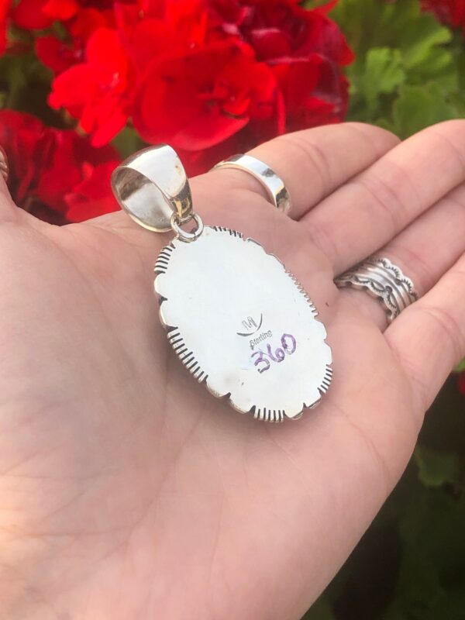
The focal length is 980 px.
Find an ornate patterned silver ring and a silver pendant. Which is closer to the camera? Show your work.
Ornate patterned silver ring: at (381, 284), depth ≈ 21.3 cm
Silver pendant: at (232, 309), depth ≈ 17.9 cm
Compare the depths: 17.9 < 21.3
Closer to the camera: silver pendant
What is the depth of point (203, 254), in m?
0.182
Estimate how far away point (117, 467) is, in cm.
15.9
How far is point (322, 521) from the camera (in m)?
0.172
